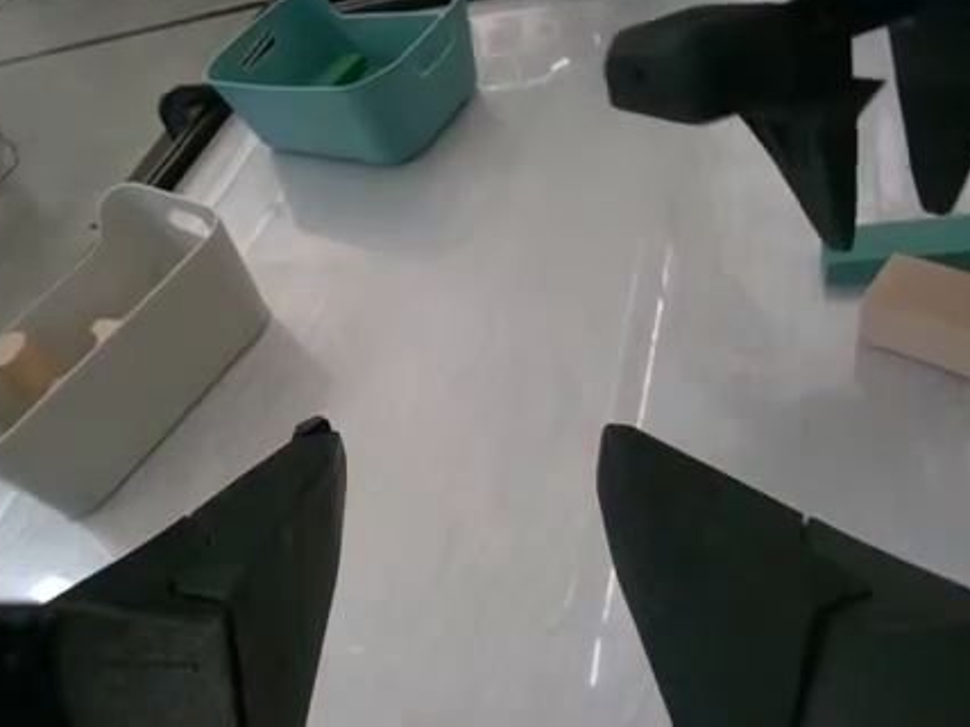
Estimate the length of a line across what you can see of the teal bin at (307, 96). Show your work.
Actual span ≈ 20.6 cm
Edges: (212, 84), (474, 68)
Apparent span = √((474 - 212)² + (84 - 68)²) = 262 px
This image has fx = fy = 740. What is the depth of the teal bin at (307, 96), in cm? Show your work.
Distance = focal length × actual span / apparent span = 740 × 20.6 / 262 = 58.2 cm
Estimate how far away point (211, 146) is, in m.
0.683
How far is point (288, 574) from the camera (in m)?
0.073
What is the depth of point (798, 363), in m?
0.331
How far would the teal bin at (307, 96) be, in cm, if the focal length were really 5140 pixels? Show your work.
Distance = focal length × actual span / apparent span = 5140 × 20.6 / 262 = 404.1 cm
